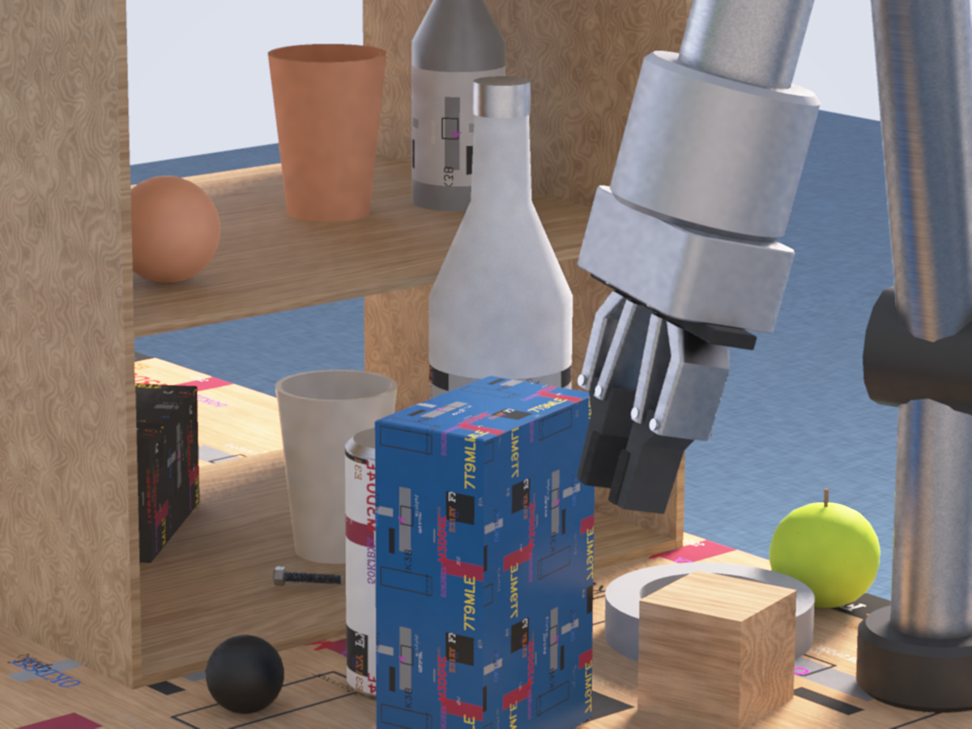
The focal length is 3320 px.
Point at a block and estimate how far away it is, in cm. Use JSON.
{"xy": [716, 650], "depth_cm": 165.1}
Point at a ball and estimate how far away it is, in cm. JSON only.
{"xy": [245, 674], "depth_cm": 165.6}
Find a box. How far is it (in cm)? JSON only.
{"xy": [484, 560], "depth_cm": 156.3}
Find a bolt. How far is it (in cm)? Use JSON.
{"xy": [304, 577], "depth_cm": 185.4}
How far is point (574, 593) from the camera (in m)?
1.639
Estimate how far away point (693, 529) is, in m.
4.628
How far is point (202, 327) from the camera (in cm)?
574.5
